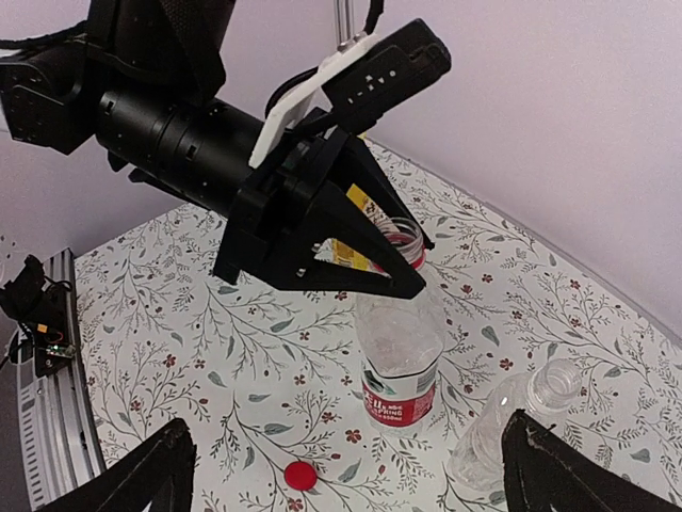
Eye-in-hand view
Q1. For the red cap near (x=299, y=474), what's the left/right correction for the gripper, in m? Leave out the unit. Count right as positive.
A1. -0.043

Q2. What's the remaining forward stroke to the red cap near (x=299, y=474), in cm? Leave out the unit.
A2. 13.0

